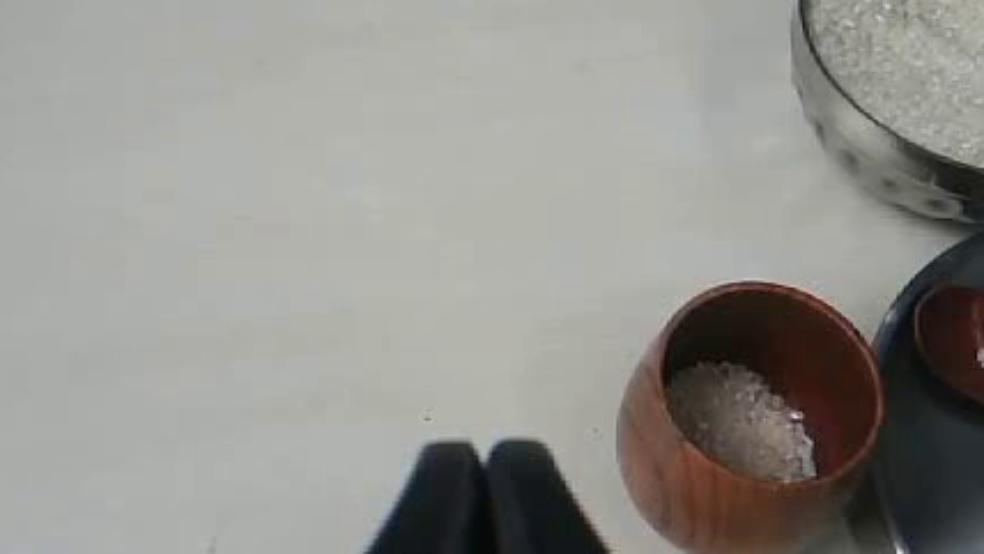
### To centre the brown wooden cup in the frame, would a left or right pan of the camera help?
right

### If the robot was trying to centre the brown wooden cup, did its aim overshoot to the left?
yes

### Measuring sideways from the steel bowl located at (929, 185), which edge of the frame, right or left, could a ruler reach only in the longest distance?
left

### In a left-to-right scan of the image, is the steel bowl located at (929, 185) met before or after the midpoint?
after

